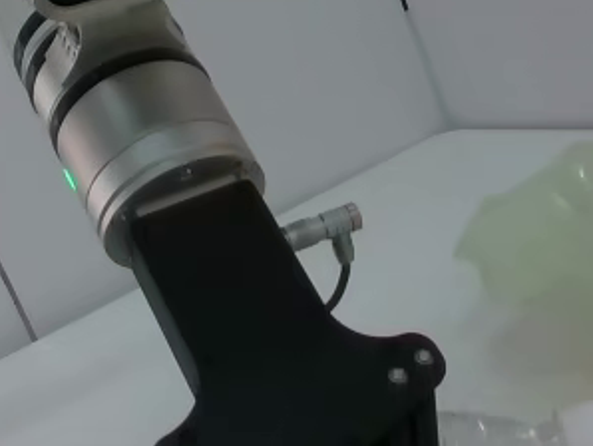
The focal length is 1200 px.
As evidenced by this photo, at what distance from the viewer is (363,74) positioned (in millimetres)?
1054

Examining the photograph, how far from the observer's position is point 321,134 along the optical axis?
104.9 centimetres

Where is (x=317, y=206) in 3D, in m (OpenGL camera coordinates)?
(0.018, 0.014, -1.018)

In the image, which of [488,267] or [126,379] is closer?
[488,267]

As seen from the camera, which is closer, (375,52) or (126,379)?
(126,379)

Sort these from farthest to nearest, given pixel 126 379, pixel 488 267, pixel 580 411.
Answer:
pixel 126 379, pixel 488 267, pixel 580 411

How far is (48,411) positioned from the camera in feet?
2.54

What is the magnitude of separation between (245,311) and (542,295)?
0.31 meters

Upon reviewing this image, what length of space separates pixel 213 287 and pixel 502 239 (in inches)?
12.53

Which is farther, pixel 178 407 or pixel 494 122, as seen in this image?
pixel 494 122

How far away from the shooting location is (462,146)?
1.01 meters

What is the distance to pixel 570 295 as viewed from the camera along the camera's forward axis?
24.09 inches

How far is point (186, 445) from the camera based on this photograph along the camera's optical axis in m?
0.31

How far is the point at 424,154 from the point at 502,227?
1.329ft

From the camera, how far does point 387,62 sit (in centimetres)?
106.0

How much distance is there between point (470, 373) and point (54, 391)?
339 mm

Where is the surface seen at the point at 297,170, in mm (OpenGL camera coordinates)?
(1, 46, -1046)

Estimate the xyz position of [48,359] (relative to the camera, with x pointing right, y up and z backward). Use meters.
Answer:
(-0.181, -0.100, -0.882)

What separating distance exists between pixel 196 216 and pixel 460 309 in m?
0.34

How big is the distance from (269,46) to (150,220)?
0.68 m

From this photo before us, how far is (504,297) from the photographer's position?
629 millimetres

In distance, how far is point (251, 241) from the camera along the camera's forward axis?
35.2 cm

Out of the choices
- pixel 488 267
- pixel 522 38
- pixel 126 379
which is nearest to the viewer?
pixel 488 267
